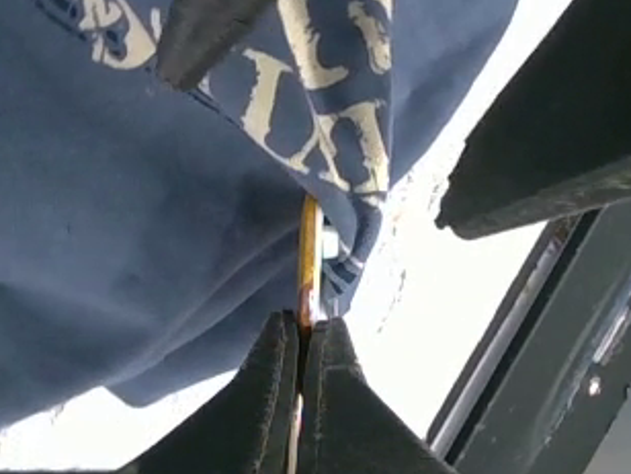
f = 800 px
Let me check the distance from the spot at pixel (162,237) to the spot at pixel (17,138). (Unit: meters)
0.034 meters
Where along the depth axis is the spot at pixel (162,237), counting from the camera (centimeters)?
16.2 centimeters
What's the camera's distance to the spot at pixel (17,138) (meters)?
0.159 meters
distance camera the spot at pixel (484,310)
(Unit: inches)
15.0 inches
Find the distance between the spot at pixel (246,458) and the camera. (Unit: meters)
0.084 meters
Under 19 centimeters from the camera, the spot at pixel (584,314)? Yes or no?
no
